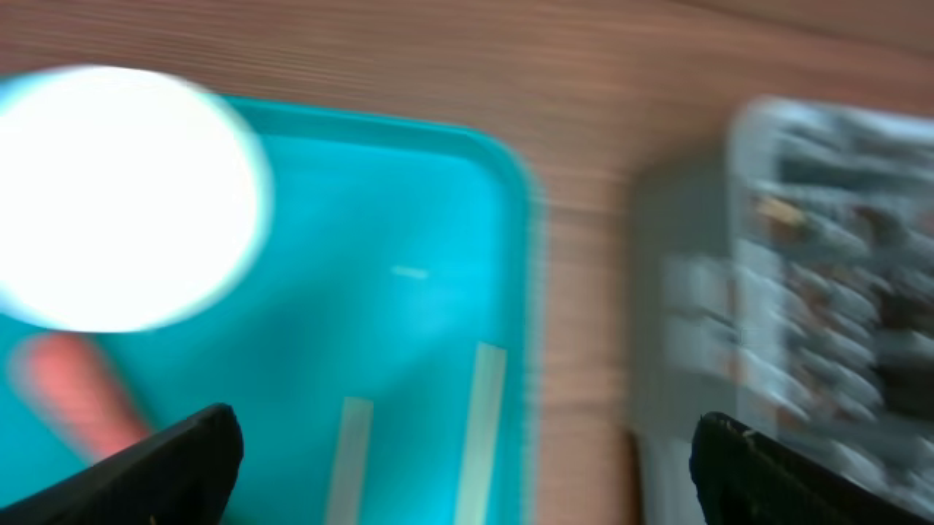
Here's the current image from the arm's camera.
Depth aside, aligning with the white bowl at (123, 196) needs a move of 15.5 cm left and 0.6 cm up.
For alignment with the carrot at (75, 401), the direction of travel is left.
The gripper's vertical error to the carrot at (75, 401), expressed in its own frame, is 8.0 cm down.
